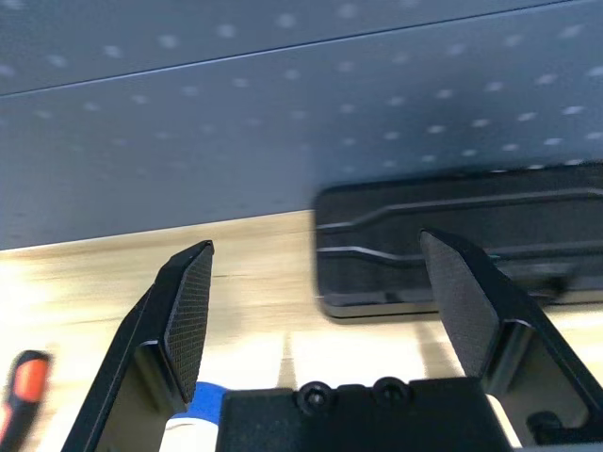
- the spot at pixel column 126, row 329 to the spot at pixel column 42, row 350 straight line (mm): 221
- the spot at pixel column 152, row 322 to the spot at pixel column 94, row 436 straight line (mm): 26
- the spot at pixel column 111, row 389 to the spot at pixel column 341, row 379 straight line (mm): 188
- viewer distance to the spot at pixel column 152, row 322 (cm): 8.4
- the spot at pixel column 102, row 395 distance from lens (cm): 6.7
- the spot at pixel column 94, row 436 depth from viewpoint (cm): 6.2
